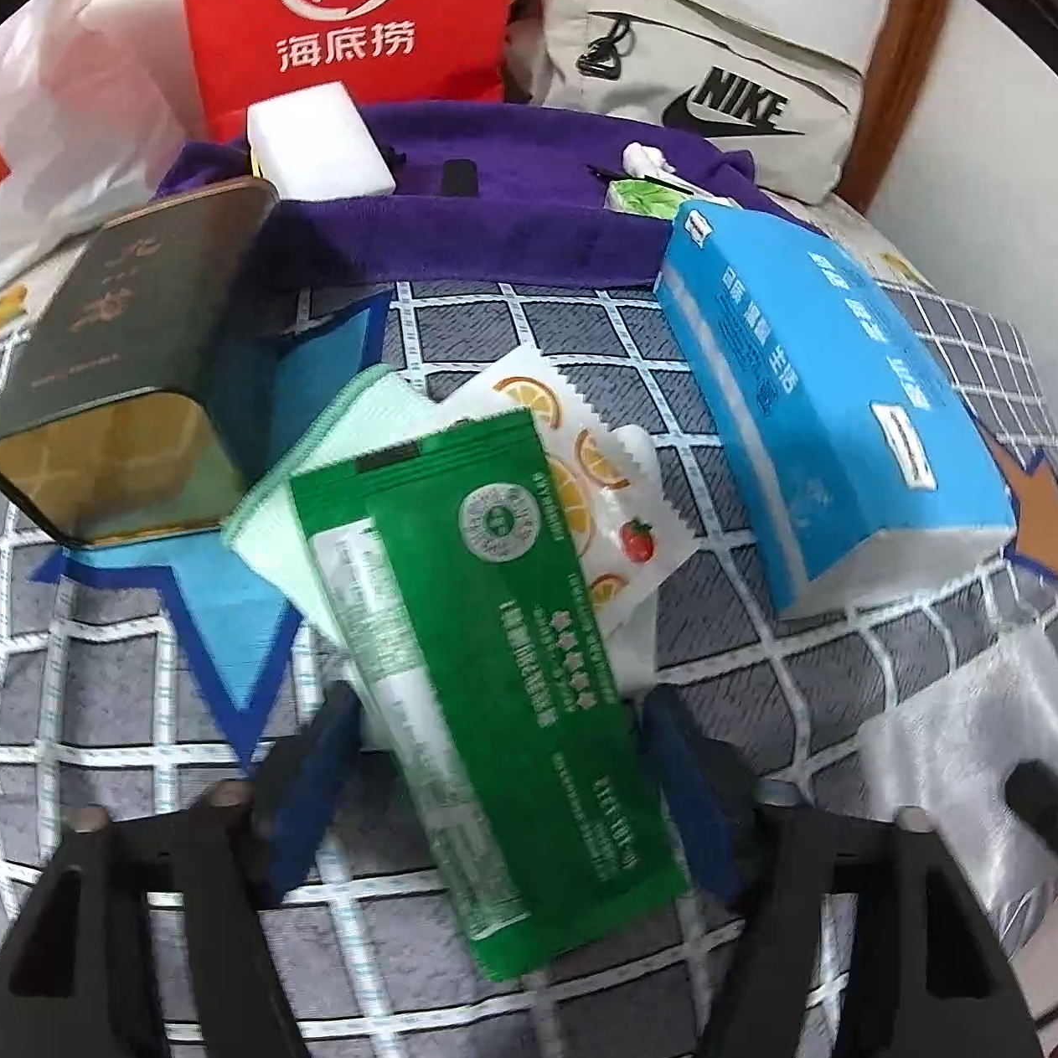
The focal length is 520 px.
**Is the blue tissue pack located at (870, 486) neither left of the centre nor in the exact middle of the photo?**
Yes.

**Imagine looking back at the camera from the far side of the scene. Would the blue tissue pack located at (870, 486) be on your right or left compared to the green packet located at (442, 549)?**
Left.

